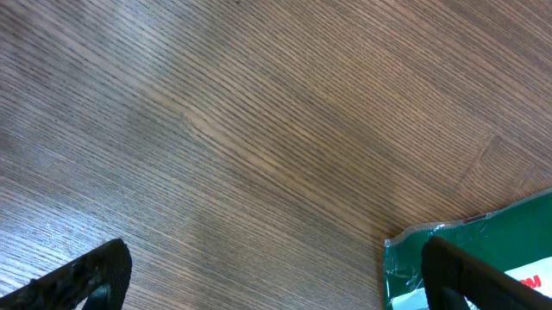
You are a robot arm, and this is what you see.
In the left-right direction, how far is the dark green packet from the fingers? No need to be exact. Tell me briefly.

Best guess: 0.14m right.

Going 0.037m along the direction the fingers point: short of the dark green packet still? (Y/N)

Y

